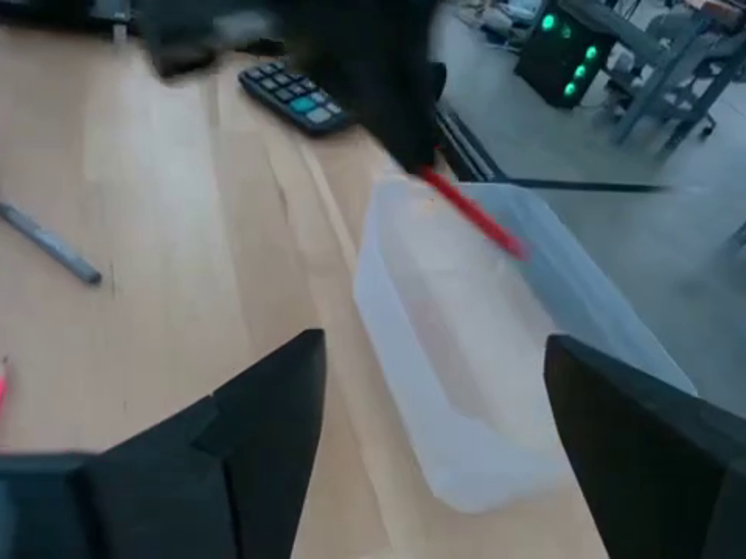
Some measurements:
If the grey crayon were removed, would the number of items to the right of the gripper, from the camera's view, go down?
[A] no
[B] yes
A
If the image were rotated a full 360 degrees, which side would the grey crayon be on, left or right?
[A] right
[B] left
B
